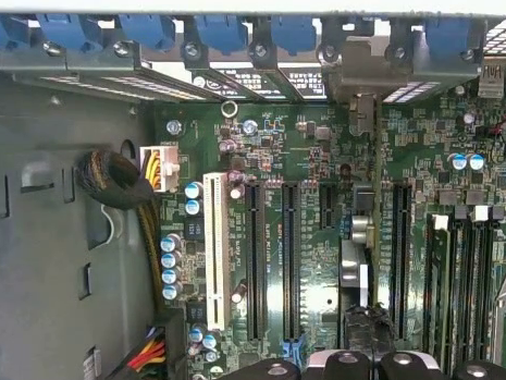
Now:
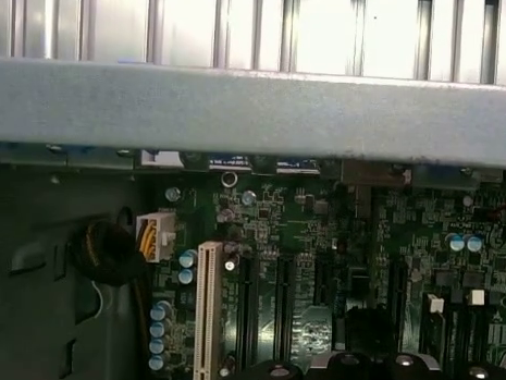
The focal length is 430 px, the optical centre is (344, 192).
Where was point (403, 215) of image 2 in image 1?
[404, 137]
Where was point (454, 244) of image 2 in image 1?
[456, 163]
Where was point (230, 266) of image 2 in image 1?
[235, 194]
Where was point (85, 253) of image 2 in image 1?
[92, 176]
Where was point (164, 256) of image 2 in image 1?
[170, 187]
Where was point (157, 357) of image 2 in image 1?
[170, 287]
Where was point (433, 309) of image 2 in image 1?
[438, 226]
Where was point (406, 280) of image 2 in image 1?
[410, 201]
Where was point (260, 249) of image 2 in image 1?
[264, 178]
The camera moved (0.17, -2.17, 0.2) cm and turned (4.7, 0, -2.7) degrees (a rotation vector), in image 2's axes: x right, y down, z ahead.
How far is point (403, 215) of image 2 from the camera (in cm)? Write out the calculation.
In image 1: (404, 137)
Lens distortion: small
Without the rotation = (404, 137) rotated by (-4.7, 0, 2.7) degrees = (405, 175)
Disparity in y = 175 - 215 = -40 px
Pixels from centre = 175 - 192 = -17 px
Depth = (focal length × move down - pixels from centre × move ahead) / disparity = (430 × (-2.17) - (-17) × 0.2) / (-40) = (-933.1 - (-3.4)) / (-40) = -929.7 / (-40) = 23.2 cm
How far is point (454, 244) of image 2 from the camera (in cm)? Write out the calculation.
In image 1: (456, 163)
Lens distortion: small
Without the rotation = (456, 163) rotated by (-4.7, 0, 2.7) degrees = (456, 204)
Disparity in y = 204 - 244 = -40 px
Pixels from centre = 204 - 192 = 12 px
Depth = (focal length × move down - pixels from centre × move ahead) / disparity = (430 × (-2.17) - 12 × 0.2) / (-40) = (-933.1 - 2.4) / (-40) = -935.5 / (-40) = 23.4 cm
